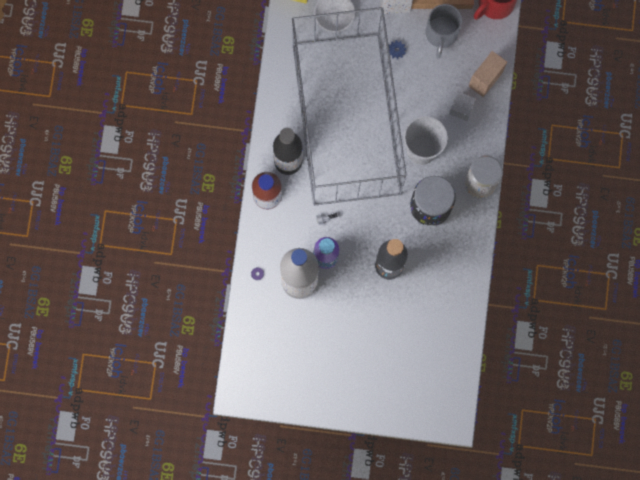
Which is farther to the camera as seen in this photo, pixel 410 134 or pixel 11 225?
pixel 11 225

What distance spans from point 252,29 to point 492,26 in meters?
1.058

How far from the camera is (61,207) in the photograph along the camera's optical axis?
14.054ft

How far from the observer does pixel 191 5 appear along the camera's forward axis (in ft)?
14.388

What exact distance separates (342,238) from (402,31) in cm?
46.8

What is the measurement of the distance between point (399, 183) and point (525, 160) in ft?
3.241

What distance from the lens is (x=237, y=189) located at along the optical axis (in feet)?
14.096

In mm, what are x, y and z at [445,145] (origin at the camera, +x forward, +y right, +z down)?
(3315, 256, -193)

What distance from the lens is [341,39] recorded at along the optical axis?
11.368 ft

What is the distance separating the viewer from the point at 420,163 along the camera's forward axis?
3.400 metres

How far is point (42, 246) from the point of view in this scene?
13.992 ft

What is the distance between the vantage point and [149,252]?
13.991 feet

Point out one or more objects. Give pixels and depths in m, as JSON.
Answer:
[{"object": "cup", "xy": [424, 139], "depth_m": 3.429}, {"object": "bottle", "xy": [326, 252], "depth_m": 3.259}]

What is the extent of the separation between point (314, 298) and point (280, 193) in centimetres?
23.1

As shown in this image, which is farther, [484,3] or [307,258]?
[484,3]

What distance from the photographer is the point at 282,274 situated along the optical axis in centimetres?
318.7

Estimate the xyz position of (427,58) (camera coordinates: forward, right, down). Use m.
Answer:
(3.464, 0.229, -0.387)

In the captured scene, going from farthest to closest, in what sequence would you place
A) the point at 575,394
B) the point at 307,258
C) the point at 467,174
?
the point at 575,394 → the point at 467,174 → the point at 307,258
